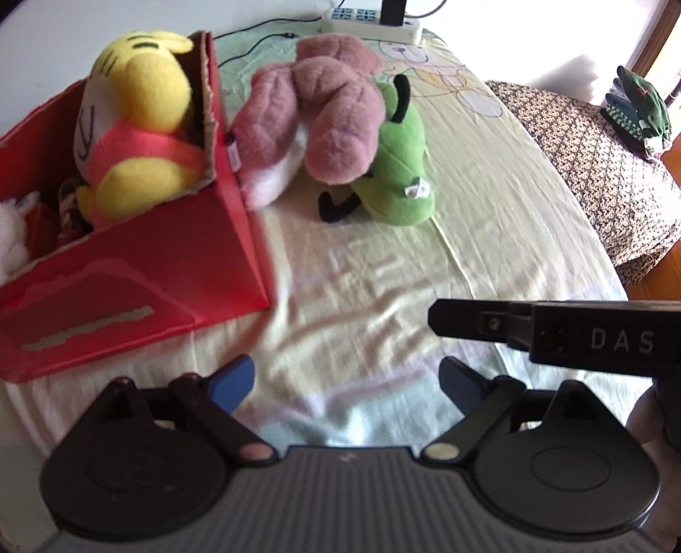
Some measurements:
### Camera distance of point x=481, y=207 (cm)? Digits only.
27.8

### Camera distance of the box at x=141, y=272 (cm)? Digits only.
12.8

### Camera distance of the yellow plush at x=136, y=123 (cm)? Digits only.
11.9

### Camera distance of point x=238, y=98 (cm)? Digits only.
32.8

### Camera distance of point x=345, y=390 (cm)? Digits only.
20.4

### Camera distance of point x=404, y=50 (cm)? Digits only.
40.9

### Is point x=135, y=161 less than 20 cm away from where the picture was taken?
yes

